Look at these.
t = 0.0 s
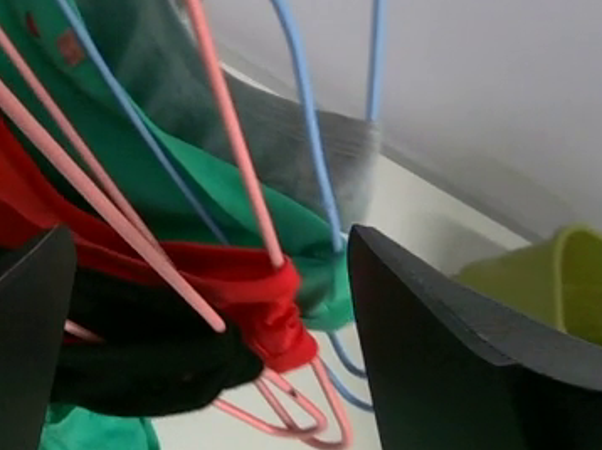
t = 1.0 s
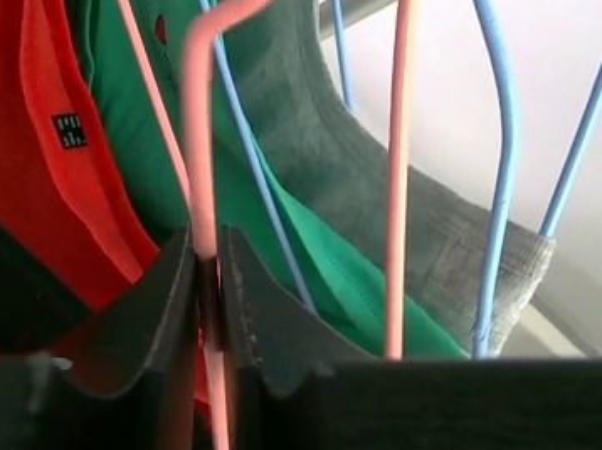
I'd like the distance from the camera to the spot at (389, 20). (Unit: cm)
Depth: 60.1 cm.
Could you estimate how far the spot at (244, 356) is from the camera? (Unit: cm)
Estimated at 8.0 cm.
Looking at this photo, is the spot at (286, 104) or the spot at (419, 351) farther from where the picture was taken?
the spot at (286, 104)
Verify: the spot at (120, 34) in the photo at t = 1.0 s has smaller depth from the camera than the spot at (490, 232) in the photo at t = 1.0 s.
no
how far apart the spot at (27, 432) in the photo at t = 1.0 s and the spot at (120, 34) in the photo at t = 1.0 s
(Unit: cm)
~29.2 cm
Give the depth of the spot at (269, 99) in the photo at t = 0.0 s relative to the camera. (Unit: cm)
Looks like 27.9 cm.
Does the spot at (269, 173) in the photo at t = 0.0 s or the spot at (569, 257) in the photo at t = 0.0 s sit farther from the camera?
The spot at (569, 257) in the photo at t = 0.0 s is further.
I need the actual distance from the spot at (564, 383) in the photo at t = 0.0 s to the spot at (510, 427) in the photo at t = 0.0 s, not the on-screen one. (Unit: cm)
My estimate is 0.9 cm.
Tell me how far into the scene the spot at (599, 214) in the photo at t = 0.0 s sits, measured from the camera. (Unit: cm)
98.8 cm, roughly.
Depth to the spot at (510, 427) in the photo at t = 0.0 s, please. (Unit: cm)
Depth: 7.4 cm.
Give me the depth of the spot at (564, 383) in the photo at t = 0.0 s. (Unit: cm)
6.8 cm, roughly.
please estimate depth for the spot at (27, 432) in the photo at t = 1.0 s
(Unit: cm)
The camera is 3.2 cm from the spot at (27, 432) in the photo at t = 1.0 s.
